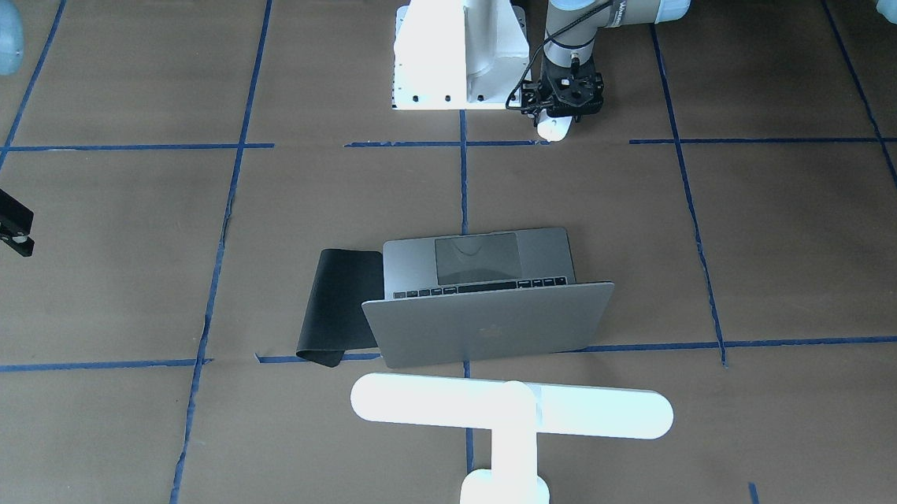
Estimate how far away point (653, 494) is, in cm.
76.1
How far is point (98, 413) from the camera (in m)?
0.777
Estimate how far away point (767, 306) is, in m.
0.885
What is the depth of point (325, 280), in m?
0.851
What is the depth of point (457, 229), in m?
0.921
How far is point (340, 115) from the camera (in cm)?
101.4
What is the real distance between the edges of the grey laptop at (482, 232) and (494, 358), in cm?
21.6
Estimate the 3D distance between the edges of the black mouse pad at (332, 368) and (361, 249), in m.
0.198
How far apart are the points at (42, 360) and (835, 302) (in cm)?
123.6
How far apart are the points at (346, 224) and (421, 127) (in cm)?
24.1
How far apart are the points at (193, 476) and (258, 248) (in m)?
0.354
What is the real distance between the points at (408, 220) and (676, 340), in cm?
48.2
